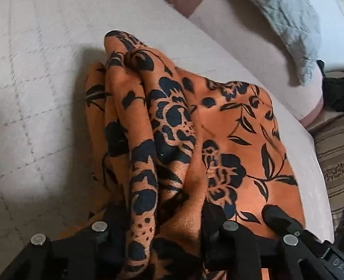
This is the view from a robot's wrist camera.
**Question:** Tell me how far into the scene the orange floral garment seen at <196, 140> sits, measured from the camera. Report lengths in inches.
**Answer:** The orange floral garment seen at <196, 140> sits 4.6 in from the camera.

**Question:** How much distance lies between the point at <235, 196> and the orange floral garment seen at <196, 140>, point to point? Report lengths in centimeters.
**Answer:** A string stretched from the point at <235, 196> to the orange floral garment seen at <196, 140> would measure 7.6 cm.

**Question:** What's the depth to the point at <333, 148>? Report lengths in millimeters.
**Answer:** Measured from the camera, the point at <333, 148> is 698 mm away.

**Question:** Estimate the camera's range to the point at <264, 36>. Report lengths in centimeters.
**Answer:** The distance between the lens and the point at <264, 36> is 49.4 cm.

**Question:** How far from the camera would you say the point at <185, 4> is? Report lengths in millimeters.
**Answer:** From the lens, the point at <185, 4> is about 445 mm away.

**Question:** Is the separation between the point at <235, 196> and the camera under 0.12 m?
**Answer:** no

